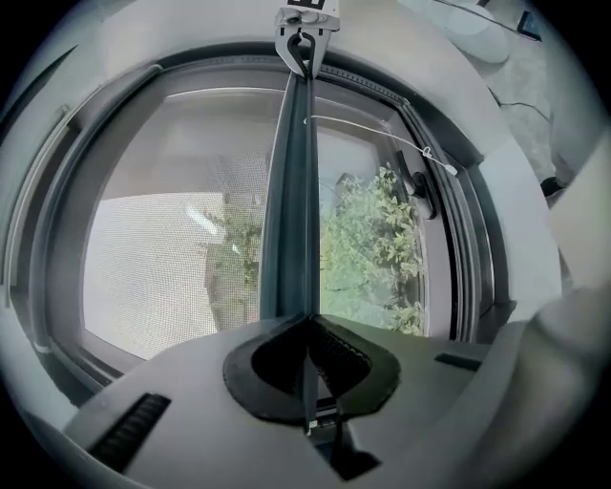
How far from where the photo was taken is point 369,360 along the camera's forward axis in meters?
0.052

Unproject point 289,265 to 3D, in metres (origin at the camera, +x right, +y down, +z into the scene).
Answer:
(-0.014, 0.018, 0.116)

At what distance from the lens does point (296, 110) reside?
5.64 inches

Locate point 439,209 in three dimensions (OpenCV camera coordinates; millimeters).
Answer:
(289, -76, 245)

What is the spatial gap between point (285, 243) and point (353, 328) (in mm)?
80

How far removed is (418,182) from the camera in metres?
0.268

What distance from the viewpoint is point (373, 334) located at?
68mm

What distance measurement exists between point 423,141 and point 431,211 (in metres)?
0.209

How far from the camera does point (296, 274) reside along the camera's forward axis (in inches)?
4.54

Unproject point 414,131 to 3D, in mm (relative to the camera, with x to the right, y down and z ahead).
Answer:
(309, -325, 292)

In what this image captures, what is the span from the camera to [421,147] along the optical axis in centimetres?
28.1

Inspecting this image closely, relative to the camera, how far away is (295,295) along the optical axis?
0.112 metres

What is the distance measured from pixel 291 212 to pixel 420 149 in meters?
0.418

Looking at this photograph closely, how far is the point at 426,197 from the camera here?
260mm

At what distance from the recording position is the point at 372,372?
43 mm
